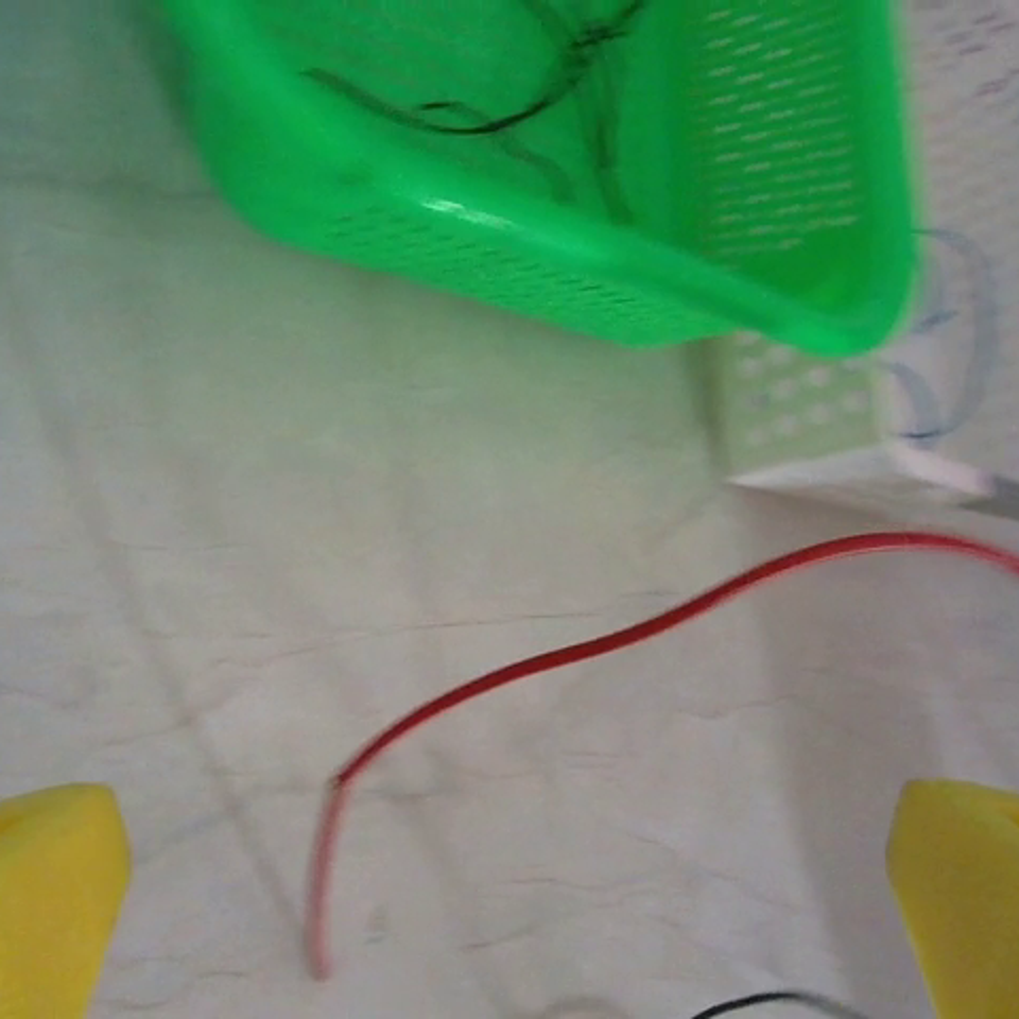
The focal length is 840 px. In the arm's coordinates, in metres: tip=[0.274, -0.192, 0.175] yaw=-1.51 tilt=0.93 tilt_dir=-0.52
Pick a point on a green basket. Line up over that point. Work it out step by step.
Green basket: at (703, 181)
Where the gripper would land: (149, 788)
Gap right in the image ≈ 0.187 m
Gap up in the image ≈ 0.237 m
Image right, in the arm's axes = (cos(yaw), sin(yaw)) = (cos(-1.51), sin(-1.51)) = (0.061, -0.998)
Image up, in the arm's axes = (-sin(yaw), cos(yaw)) = (0.998, 0.061)
Move = gap right × image right + gap up × image up = 0.187 × (0.061, -0.998) + 0.237 × (0.998, 0.061) = (0.248, -0.172) m
Target = tip + move = (0.274, -0.192) + (0.248, -0.172) = (0.522, -0.364) m
Distance to move = √(0.248² + (-0.172)²) = 0.302 m
Lined up before moving (within 0.02 m)? 0.302 ≥ 0.02, so no
